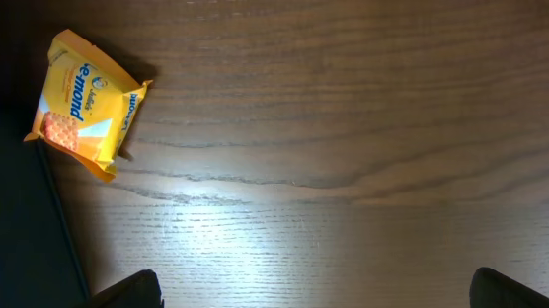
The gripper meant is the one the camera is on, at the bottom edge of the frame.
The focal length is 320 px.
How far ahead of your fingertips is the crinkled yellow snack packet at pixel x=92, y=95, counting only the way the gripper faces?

12.8 centimeters.

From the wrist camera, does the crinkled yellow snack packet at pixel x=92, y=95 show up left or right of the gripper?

Left.

